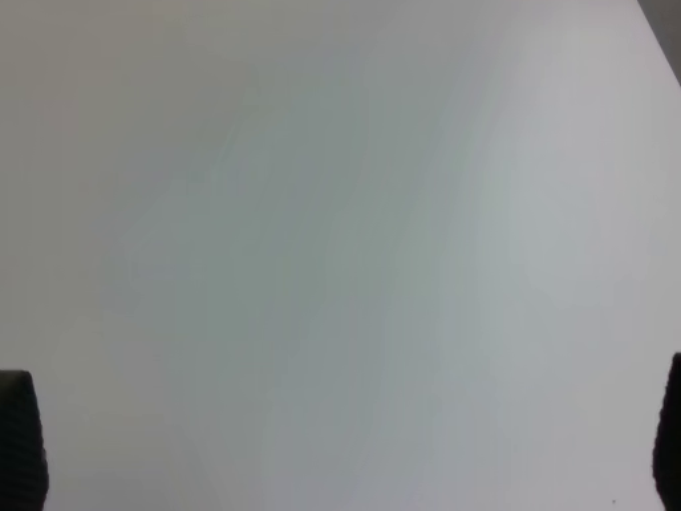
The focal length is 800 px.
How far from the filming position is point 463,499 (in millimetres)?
333

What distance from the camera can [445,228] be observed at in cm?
41.9

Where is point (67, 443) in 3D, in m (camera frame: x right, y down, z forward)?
(-0.116, 0.080, 0.341)

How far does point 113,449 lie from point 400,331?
0.14 metres

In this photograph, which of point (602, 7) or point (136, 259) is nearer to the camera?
point (136, 259)

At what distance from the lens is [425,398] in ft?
1.18

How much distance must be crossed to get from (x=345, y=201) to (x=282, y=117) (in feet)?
0.24

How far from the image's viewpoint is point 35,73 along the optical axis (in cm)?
48.3

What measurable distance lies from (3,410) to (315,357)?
0.876ft

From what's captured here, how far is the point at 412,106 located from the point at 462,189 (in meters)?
0.07

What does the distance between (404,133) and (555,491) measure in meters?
0.22

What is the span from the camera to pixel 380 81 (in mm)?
489

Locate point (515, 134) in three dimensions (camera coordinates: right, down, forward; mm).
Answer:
(101, -70, 464)

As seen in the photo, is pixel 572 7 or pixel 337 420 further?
pixel 572 7

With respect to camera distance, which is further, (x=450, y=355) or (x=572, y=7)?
(x=572, y=7)

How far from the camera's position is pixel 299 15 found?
1.725 ft

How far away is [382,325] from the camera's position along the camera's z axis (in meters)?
0.38

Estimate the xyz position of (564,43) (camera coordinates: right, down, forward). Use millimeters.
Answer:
(144, -136, 516)

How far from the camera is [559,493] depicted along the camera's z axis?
33.7cm

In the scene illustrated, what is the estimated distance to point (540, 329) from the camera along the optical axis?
0.38 metres

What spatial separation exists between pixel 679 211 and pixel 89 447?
1.046ft
